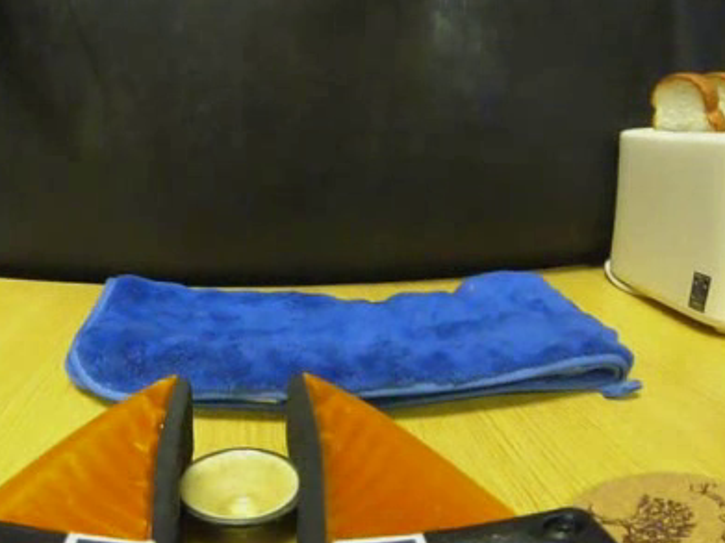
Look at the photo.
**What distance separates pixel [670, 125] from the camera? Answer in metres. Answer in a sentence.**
In this image, the depth of pixel [670, 125] is roughly 0.447 m.

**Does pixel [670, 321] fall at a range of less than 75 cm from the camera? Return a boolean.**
true

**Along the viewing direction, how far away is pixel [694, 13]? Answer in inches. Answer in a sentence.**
The range from the camera to pixel [694, 13] is 19.2 in.

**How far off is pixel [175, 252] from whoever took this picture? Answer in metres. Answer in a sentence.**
Seen from the camera, pixel [175, 252] lies at a depth of 0.521 m.

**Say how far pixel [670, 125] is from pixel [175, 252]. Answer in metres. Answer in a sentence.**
The 3D distance between pixel [670, 125] and pixel [175, 252] comes to 0.456 m.

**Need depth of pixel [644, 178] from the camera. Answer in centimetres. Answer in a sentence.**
Along the camera's viewing axis, pixel [644, 178] is 47.6 cm out.

